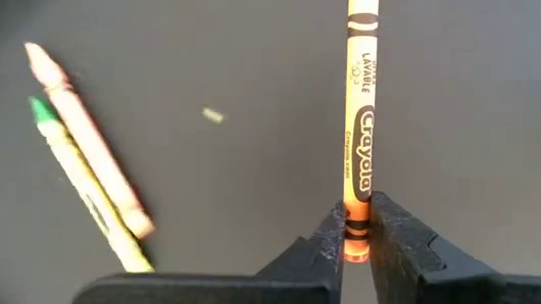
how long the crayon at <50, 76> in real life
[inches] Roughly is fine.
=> Around 4in long.
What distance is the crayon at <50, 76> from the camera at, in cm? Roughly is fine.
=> Its depth is about 14cm.
